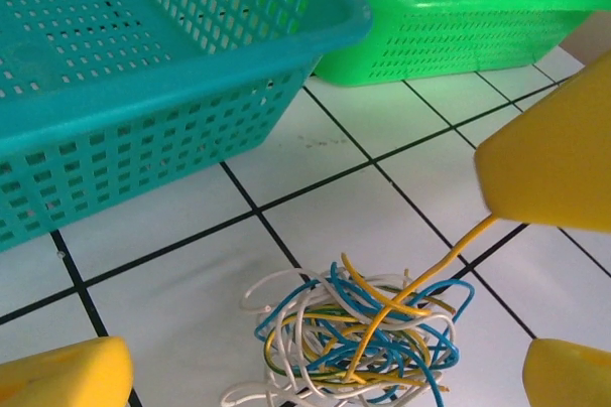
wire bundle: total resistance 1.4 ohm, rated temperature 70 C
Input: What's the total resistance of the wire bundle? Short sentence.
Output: The wire bundle's total resistance is 1.4 ohm.
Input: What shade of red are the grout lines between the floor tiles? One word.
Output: Black
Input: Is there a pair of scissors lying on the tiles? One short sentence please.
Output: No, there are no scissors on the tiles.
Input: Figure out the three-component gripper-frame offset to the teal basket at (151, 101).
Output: 5.6 centimetres to the left, then 4.8 centimetres up, then 6.2 centimetres forward
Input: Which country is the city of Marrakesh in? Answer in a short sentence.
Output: Marrakesh is in Morocco.
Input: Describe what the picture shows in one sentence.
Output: A tangled pile of white, blue and yellow wires sits on a white tiled floor with a teal and a green plastic basket behind it and yellow gripper parts at the edges.
